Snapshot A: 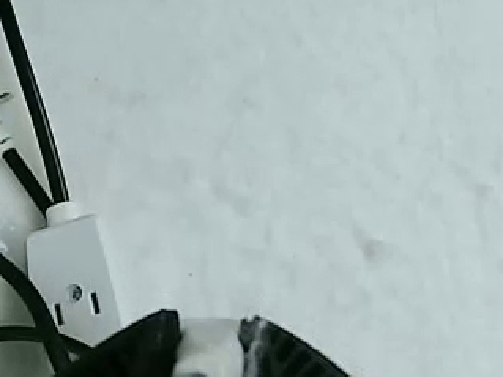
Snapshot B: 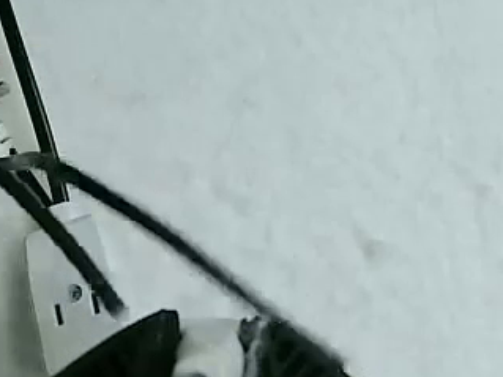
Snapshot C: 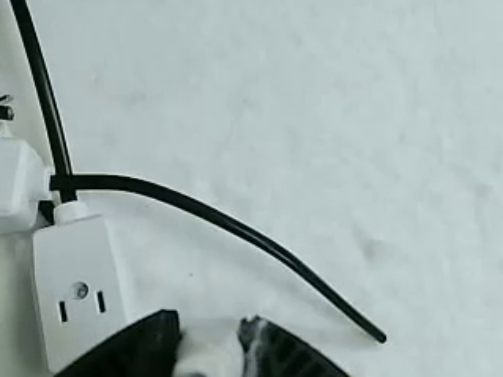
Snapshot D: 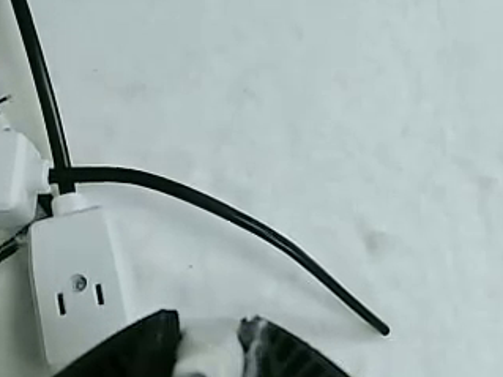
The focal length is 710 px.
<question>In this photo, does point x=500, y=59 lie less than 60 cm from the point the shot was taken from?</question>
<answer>Yes.</answer>
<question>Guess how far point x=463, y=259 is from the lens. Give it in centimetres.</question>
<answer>Somewhere near 24.3 cm.</answer>
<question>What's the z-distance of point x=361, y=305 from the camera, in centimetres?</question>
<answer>Approximately 23.1 cm.</answer>
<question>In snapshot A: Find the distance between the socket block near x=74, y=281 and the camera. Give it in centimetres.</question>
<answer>The depth is 21.7 cm.</answer>
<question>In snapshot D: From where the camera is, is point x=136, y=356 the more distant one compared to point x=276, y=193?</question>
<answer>No.</answer>
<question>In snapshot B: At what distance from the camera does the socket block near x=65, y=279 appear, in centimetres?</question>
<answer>It's 21.7 cm away.</answer>
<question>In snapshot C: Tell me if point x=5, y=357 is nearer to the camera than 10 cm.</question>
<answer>No.</answer>
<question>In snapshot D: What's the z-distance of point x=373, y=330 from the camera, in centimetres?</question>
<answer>The camera is 23.2 cm from point x=373, y=330.</answer>
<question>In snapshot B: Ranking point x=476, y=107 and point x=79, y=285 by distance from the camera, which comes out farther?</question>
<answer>Point x=476, y=107, it's more distant.</answer>
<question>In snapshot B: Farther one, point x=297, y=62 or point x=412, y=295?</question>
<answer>point x=297, y=62</answer>
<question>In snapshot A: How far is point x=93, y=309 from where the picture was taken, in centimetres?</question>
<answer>21.4 cm, roughly.</answer>
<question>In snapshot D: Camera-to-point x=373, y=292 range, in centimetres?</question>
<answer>23.7 cm, roughly.</answer>
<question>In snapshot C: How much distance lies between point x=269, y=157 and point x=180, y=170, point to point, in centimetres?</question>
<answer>Best guess: 3.2 cm.</answer>
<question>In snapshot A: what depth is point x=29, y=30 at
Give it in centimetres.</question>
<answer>I'd say 28.2 cm.</answer>
